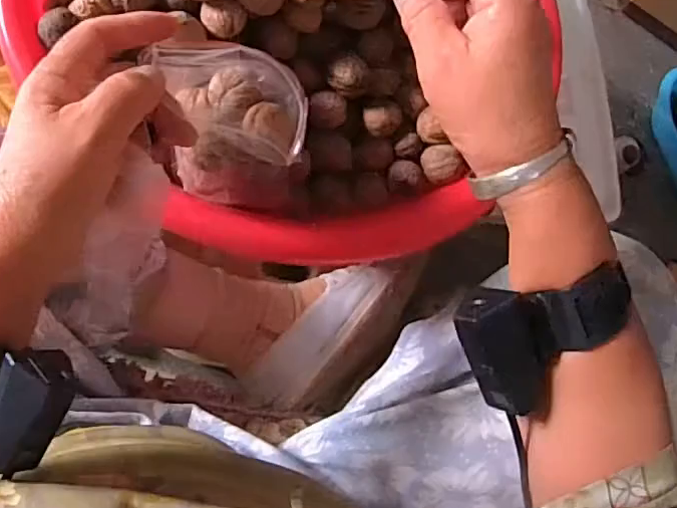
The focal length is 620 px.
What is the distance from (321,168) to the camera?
1.626 feet

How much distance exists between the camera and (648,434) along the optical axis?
311 mm

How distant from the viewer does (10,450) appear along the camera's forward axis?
10.10 inches

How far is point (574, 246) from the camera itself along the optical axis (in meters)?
0.296

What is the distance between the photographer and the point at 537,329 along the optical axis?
0.309 meters

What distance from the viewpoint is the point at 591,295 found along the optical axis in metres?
0.300

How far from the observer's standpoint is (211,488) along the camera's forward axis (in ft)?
1.091

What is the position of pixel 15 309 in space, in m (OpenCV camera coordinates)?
(-0.154, 0.029, 0.268)

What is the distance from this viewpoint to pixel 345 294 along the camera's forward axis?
59.2 centimetres

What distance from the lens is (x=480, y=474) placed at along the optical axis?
0.388 meters
